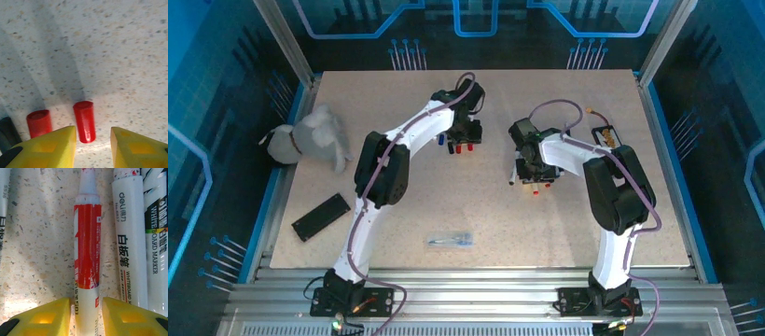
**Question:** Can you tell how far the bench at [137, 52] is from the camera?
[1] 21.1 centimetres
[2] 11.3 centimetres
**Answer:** [2] 11.3 centimetres

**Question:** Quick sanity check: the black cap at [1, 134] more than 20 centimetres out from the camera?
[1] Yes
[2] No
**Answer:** [2] No

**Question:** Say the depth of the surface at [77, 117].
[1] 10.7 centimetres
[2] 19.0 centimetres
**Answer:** [1] 10.7 centimetres

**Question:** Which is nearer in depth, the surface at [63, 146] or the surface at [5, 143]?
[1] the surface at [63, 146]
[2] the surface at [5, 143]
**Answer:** [1] the surface at [63, 146]

